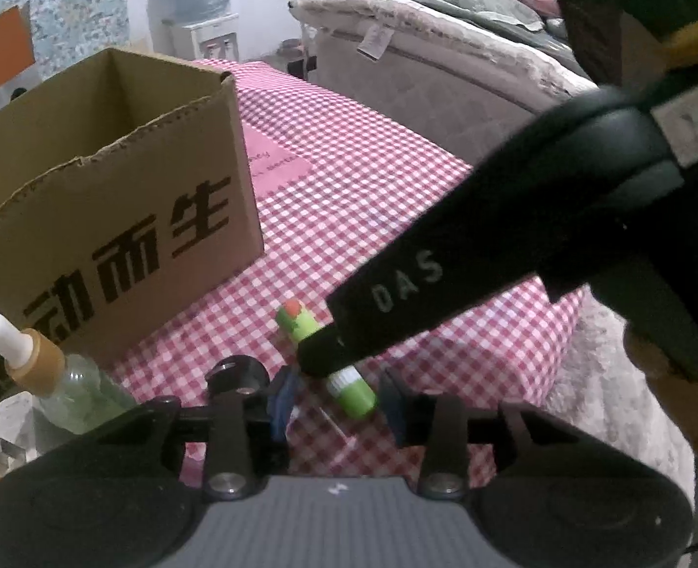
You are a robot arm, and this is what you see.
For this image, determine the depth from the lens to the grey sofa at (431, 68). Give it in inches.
20.5 in
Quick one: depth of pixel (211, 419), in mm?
85 mm
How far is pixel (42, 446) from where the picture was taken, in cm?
9.7 cm
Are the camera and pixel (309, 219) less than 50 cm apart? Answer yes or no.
yes
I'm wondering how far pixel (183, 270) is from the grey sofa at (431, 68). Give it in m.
0.546 m
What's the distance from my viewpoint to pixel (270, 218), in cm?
24.1 cm
